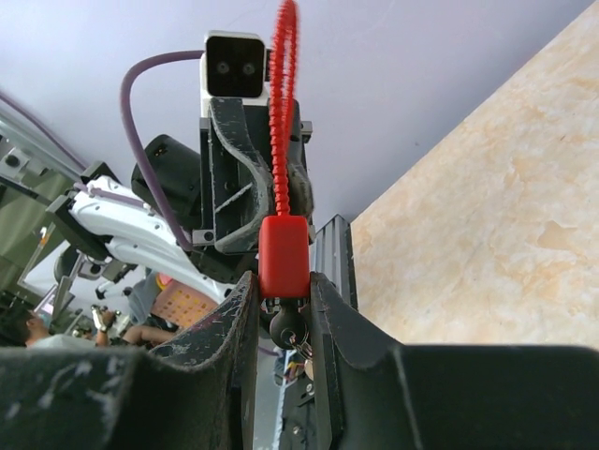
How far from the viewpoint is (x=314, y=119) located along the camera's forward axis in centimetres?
68.6

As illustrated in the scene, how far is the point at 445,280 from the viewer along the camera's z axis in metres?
0.408

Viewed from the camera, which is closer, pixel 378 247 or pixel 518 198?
pixel 518 198

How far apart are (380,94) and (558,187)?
0.373m

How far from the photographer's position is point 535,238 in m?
0.344

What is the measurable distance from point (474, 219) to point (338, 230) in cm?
33.4

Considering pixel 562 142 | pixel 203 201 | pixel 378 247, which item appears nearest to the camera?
pixel 203 201

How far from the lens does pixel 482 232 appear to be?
0.407 metres

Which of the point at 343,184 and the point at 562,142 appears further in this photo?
the point at 343,184

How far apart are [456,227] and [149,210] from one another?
0.366 meters

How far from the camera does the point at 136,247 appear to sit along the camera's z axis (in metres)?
0.481

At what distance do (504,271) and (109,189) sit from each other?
44.9 cm

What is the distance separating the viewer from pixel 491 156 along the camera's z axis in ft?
1.561

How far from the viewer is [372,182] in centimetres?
74.4

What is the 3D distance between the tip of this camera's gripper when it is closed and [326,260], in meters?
0.548

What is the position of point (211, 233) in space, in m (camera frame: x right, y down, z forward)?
(-0.055, 0.004, 0.231)

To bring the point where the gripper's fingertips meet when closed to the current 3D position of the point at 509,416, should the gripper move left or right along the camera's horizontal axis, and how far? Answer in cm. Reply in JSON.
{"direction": "right", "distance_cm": 2.1}

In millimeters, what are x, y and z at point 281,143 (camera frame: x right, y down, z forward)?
(-7, -33, 144)

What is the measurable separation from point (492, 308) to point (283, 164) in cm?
28.3

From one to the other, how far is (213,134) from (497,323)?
286 mm

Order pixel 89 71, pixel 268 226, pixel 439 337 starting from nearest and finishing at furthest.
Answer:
pixel 268 226 → pixel 439 337 → pixel 89 71

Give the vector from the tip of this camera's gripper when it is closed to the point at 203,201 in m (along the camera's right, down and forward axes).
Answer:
(-0.060, -0.038, 0.094)

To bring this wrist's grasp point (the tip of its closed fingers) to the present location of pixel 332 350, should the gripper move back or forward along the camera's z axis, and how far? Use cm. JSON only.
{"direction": "back", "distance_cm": 7.6}

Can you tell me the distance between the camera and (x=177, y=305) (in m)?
0.890

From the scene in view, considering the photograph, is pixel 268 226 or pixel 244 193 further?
pixel 244 193

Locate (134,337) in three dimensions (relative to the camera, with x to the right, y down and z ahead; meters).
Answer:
(-1.281, 0.852, 2.827)

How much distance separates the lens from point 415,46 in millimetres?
608
